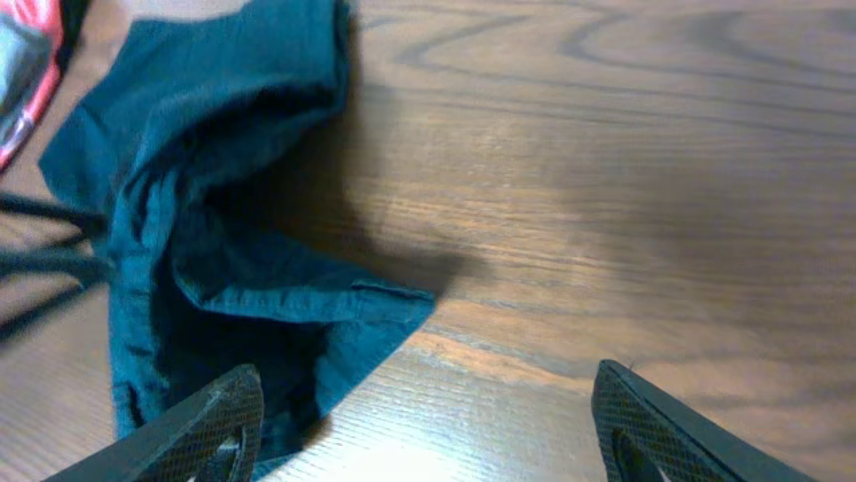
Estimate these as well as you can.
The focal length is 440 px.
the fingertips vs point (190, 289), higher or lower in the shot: lower
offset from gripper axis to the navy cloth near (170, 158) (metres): left 0.151 / up 0.009
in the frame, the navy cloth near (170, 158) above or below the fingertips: above
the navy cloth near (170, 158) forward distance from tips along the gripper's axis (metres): 0.179
